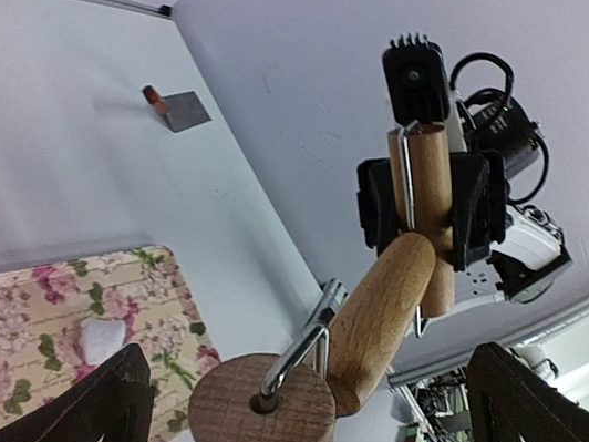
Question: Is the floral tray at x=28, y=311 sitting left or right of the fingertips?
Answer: Should be left.

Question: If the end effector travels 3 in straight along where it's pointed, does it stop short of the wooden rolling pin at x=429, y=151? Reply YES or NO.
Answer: YES.

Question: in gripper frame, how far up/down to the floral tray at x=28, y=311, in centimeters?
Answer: Go 14.1 cm down.

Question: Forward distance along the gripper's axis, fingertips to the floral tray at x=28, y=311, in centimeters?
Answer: Around 12.3 cm forward.

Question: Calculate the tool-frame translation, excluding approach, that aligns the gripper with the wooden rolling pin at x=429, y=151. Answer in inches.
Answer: Go 2.1 in right and 1.0 in up.

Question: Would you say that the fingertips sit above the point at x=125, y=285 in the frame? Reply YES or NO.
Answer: NO.

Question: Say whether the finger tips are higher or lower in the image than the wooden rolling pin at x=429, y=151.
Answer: The finger tips are lower in the image.

